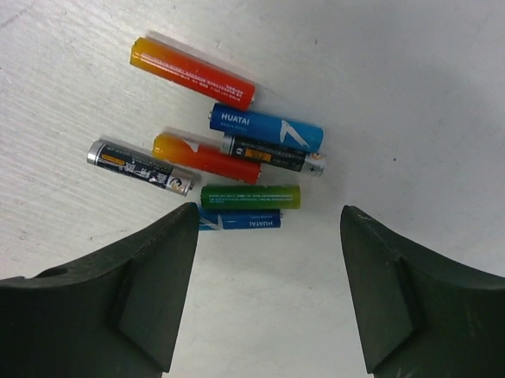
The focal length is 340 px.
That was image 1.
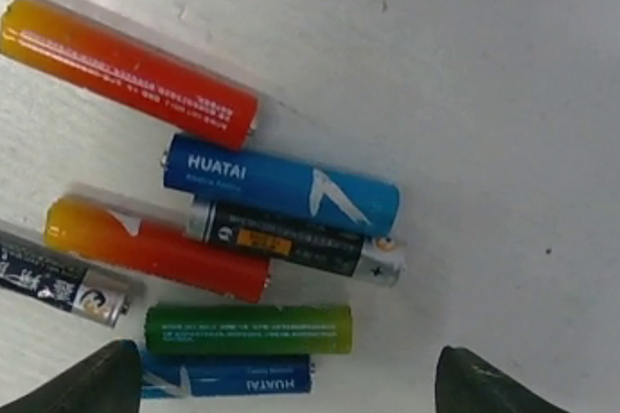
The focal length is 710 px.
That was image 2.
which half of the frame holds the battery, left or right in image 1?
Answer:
left
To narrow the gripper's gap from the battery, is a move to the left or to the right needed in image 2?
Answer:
left
